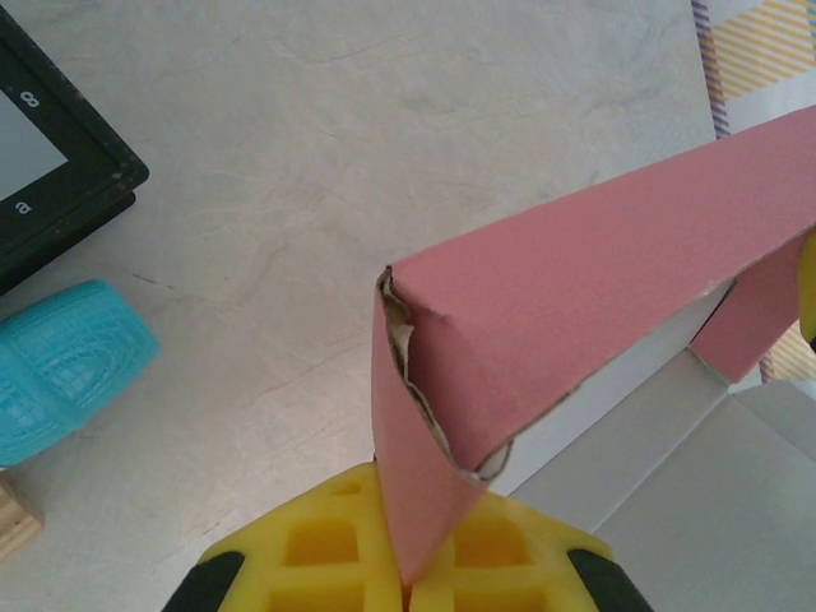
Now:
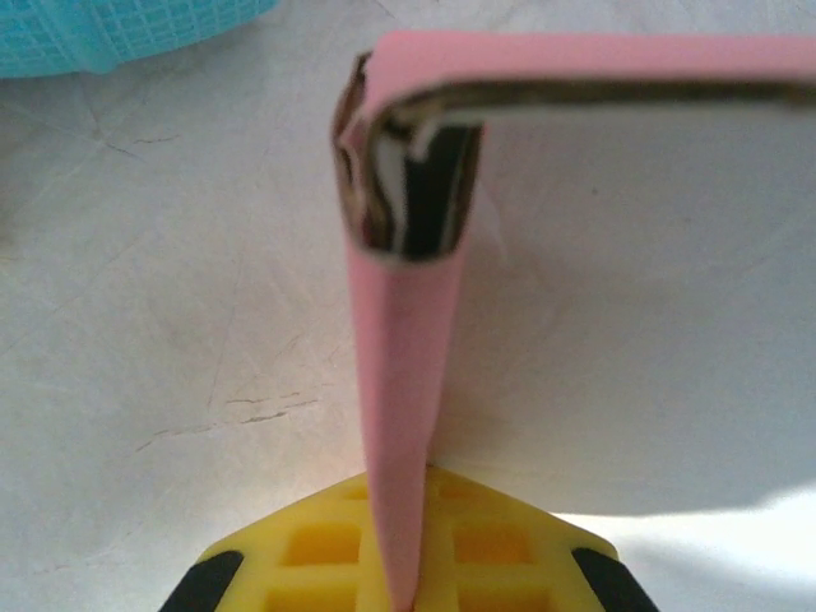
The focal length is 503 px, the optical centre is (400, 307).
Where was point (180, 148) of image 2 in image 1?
[119, 422]
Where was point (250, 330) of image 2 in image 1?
[187, 492]
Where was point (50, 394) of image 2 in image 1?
[98, 570]
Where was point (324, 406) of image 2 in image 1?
[237, 510]
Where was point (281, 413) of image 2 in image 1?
[217, 523]
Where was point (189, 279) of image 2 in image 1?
[148, 483]
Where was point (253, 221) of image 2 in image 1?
[169, 439]
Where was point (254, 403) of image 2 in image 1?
[202, 525]
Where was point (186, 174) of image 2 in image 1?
[127, 433]
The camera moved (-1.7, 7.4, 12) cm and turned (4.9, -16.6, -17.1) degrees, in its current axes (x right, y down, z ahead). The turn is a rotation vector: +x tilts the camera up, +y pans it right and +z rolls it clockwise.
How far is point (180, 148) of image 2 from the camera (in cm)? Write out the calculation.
Same point in image 1: (119, 422)
Lens distortion: small
Corrected for the turn = (119, 422) rotated by (-4.9, 16.6, 17.1) degrees = (259, 392)
Disparity in y = 392 - 148 = 244 px
Pixels from centre = 392 - 307 = 85 px
Depth = (focal length * move down - pixels from centre * move ahead) / disparity = (503 * 7.4 - 85 * 12) / 244 = (3722.2 - 1020) / 244 = 2702.2 / 244 = 11.1 cm
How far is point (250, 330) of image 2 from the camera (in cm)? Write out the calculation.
Same point in image 1: (187, 492)
Lens distortion: small
Corrected for the turn = (187, 492) rotated by (-4.9, 16.6, 17.1) degrees = (291, 476)
Disparity in y = 476 - 330 = 146 px
Pixels from centre = 476 - 307 = 169 px
Depth = (focal length * move down - pixels from centre * move ahead) / disparity = (503 * 7.4 - 169 * 12) / 146 = (3722.2 - 2028) / 146 = 1694.2 / 146 = 11.6 cm
